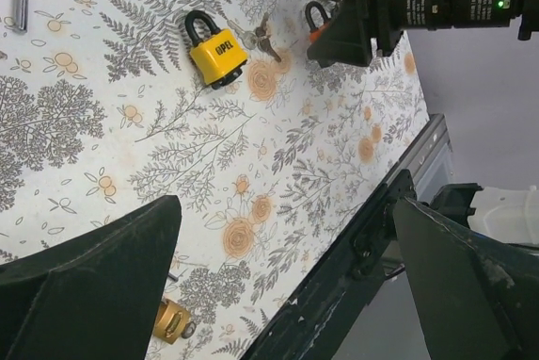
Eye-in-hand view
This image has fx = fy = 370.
### From the tips of the fingers, how far is it to the small brass padlock near (x=217, y=56)? No need to be exact.
9 inches

### Is the small key near (x=248, y=39) beyond where the jaws end up after a 4 inches advance along their pointing direction?
yes

### Can you confirm the jaws are lined up with the small key near (x=248, y=39) to within 2 inches?
no

